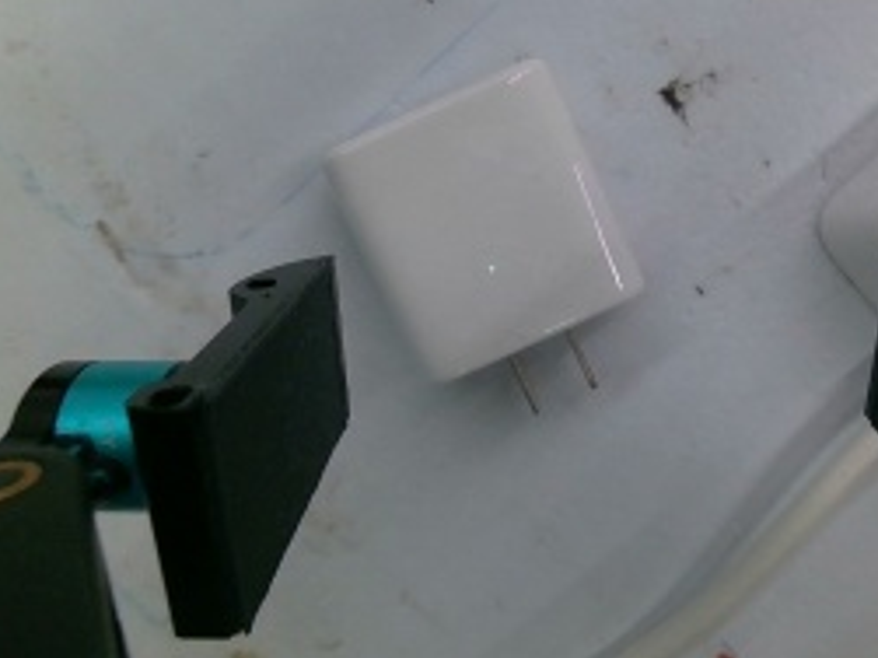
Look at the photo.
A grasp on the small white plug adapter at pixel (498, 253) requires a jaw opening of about 4.6 centimeters.
